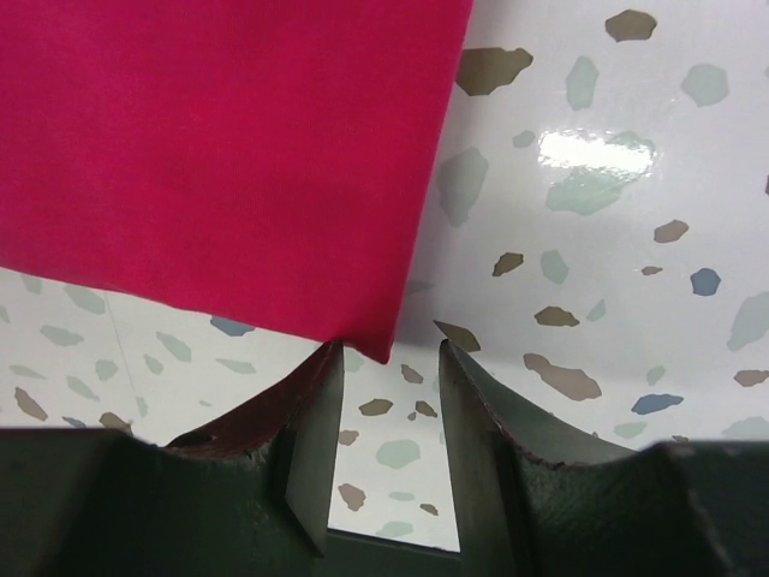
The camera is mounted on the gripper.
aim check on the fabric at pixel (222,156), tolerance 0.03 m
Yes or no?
No
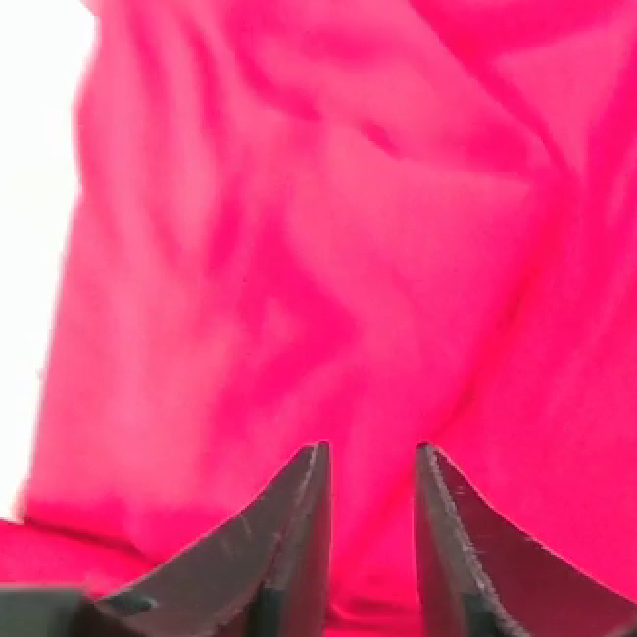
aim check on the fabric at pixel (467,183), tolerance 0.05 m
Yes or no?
Yes
